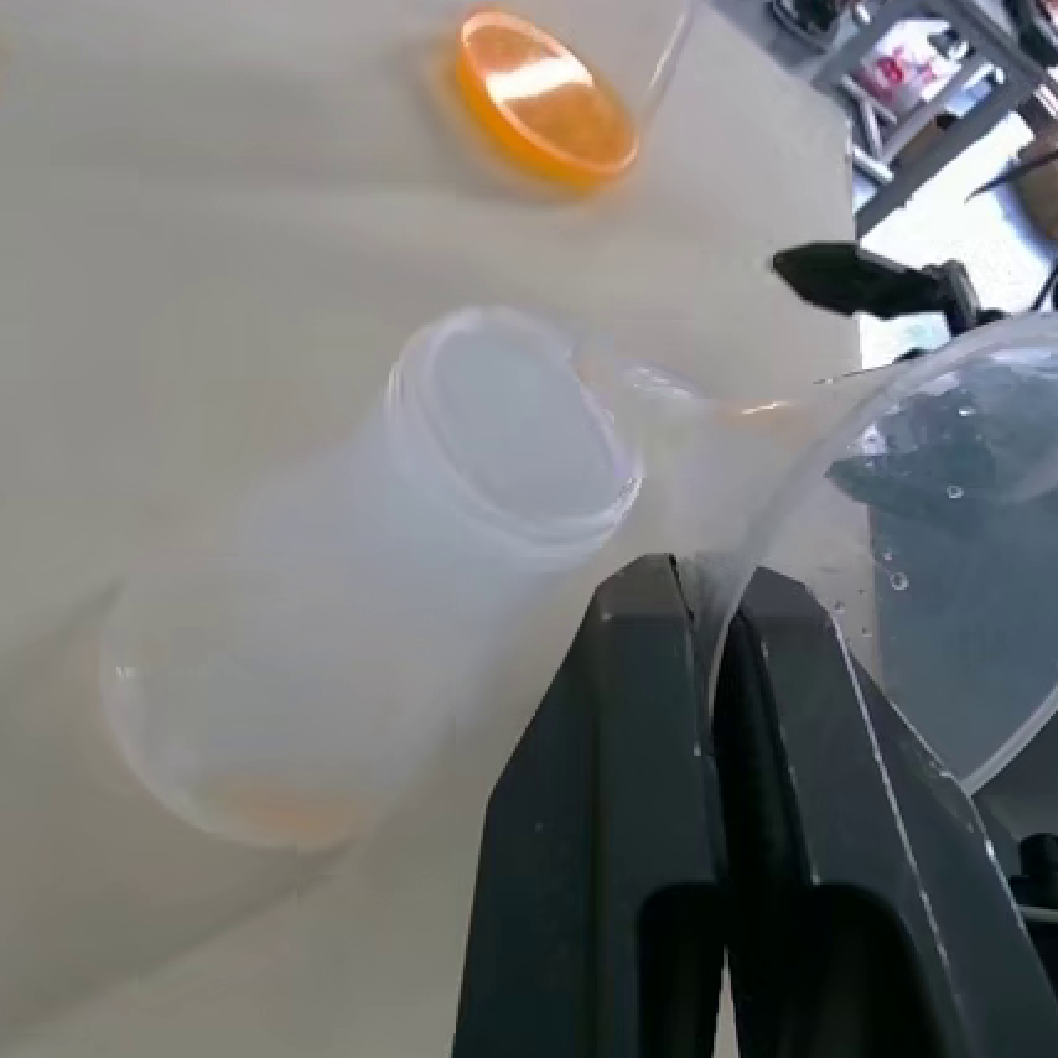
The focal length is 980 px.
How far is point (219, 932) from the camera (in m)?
0.20
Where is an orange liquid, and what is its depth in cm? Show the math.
Location: (551, 115)
Edge pixels: (462, 33), (619, 177)
Apparent size = sqrt((619 - 462)^2 + (177 - 33)^2) = 213 px
Physical size ≈ 8.7 cm
Distance from the camera = focal length * physical size / apparent size = 980 * 8.7 / 213 = 40.0 cm
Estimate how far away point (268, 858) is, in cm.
21.1
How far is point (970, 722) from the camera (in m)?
0.13
